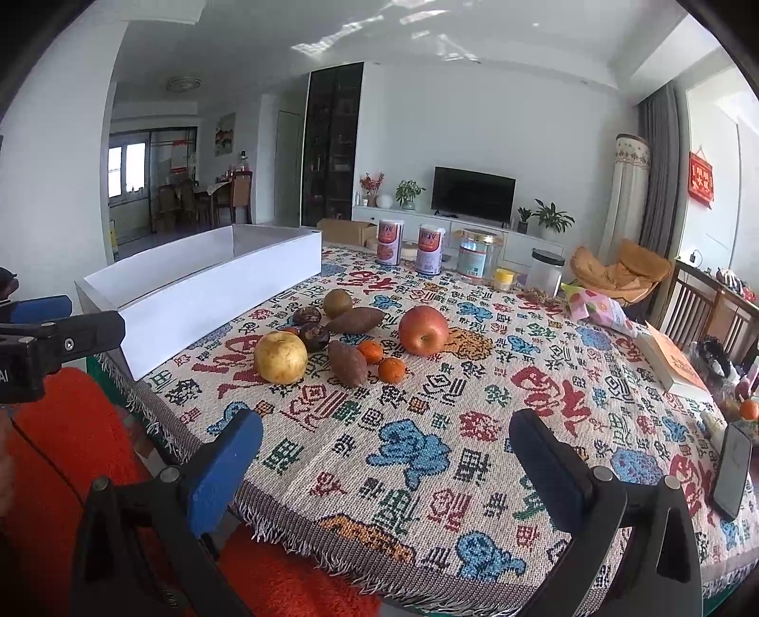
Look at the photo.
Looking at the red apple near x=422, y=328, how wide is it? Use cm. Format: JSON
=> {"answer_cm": 6.5}
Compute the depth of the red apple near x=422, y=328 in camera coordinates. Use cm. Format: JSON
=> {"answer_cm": 36.9}
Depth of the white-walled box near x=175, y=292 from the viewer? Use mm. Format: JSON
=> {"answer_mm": 321}
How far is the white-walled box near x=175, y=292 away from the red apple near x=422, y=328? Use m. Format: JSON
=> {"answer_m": 0.340}
